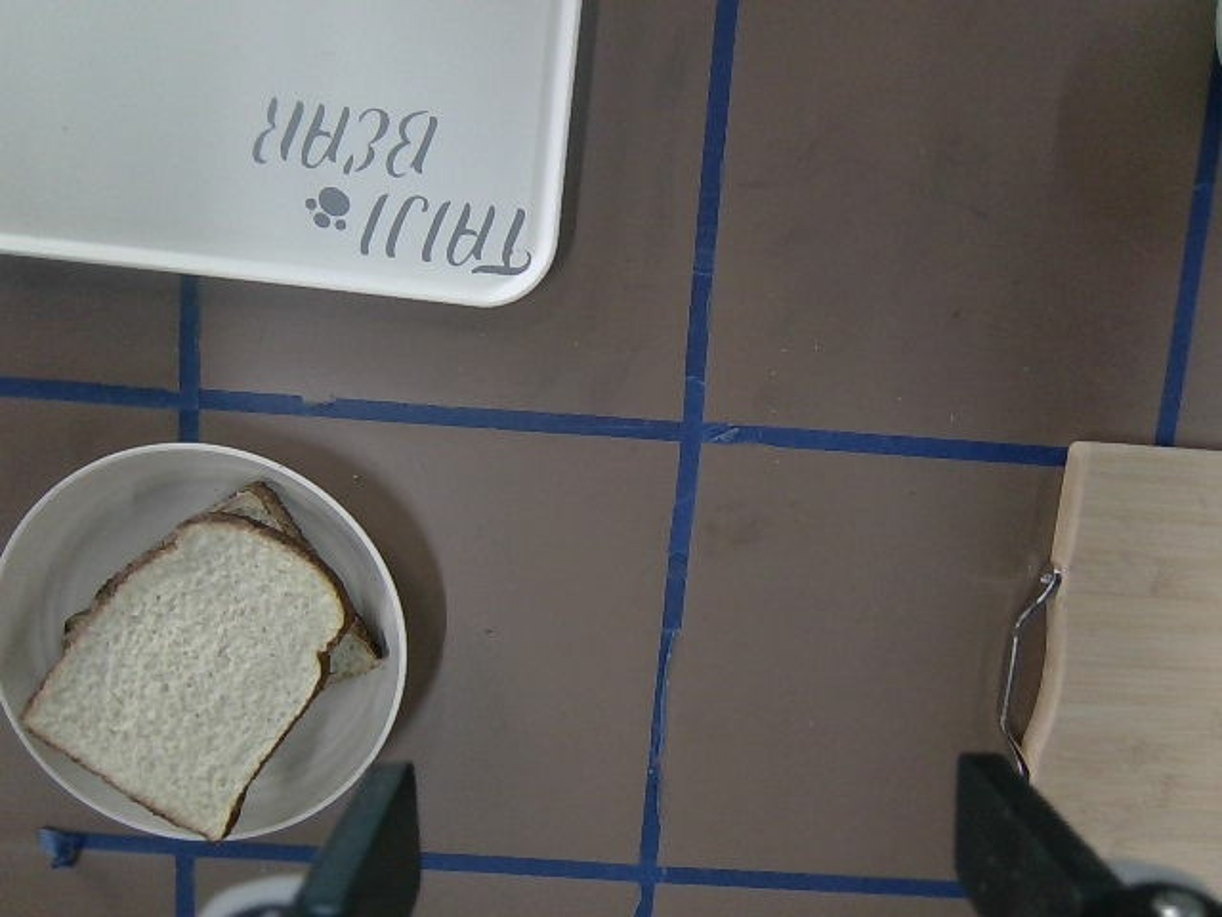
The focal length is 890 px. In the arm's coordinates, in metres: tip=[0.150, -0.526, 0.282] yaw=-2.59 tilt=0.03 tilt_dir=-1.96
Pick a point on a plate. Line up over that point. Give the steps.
Plate: at (125, 501)
Going straight down, the gripper lands at: (628, 521)
Error right in the picture ~ -0.245 m
Error up in the picture ~ 0.017 m
Picture right, in the arm's axes = (cos(yaw), sin(yaw)) = (cos(-2.59), sin(-2.59)) = (-0.852, -0.524)
Picture up, in the arm's axes = (-sin(yaw), cos(yaw)) = (0.524, -0.852)
Move = error right * picture right + error up * picture up = -0.245 * (-0.852, -0.524) + 0.017 * (0.524, -0.852) = (0.218, 0.114) m
New position = tip + move = (0.150, -0.526) + (0.218, 0.114) = (0.368, -0.412) m
Length of the move = sqrt(0.218**2 + 0.114**2) = 0.246 m
Lined up before the move (within 0.02 m)? 0.246 >= 0.02, so no
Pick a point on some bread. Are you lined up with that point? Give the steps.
Bread: at (193, 663)
Going straight down, the gripper lands at: (628, 521)
Error right in the picture ~ -0.201 m
Error up in the picture ~ -0.055 m
Picture right, in the arm's axes = (cos(yaw), sin(yaw)) = (cos(-2.59), sin(-2.59)) = (-0.852, -0.524)
Picture up, in the arm's axes = (-sin(yaw), cos(yaw)) = (0.524, -0.852)
Move = error right * picture right + error up * picture up = -0.201 * (-0.852, -0.524) + (-0.055) * (0.524, -0.852) = (0.142, 0.152) m
New position = tip + move = (0.150, -0.526) + (0.142, 0.152) = (0.292, -0.374) m
Length of the move = sqrt(0.142**2 + 0.152**2) = 0.208 m
Lined up (within 0.02 m)? 0.208 >= 0.02, so no
